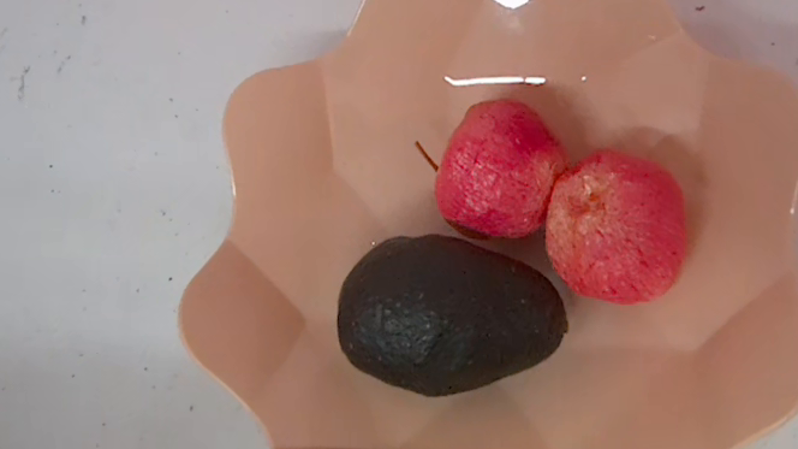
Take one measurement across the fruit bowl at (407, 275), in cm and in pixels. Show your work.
True span ~ 24.2 cm
Edges: (188, 284), (796, 261)
Span in the image = sqrt((796 - 188)**2 + (284 - 261)**2) = 608 px
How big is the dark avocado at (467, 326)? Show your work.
True span ~ 8.7 cm
Edges: (345, 282), (548, 356)
Span in the image = sqrt((548 - 345)**2 + (356 - 282)**2) = 216 px
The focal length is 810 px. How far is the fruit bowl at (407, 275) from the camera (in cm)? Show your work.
Depth = focal length * true span / span in the image = 810 * 24.2 / 608 = 32.2 cm
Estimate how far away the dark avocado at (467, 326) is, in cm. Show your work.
Depth = focal length * true span / span in the image = 810 * 8.7 / 216 = 32.6 cm
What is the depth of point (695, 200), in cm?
33.9
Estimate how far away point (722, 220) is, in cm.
32.4
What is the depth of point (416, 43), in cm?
38.2
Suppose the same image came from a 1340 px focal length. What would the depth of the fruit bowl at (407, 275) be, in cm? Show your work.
Depth = focal length * true span / span in the image = 1340 * 24.2 / 608 = 53.3 cm
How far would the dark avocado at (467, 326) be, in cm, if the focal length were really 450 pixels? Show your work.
Depth = focal length * true span / span in the image = 450 * 8.7 / 216 = 18.1 cm
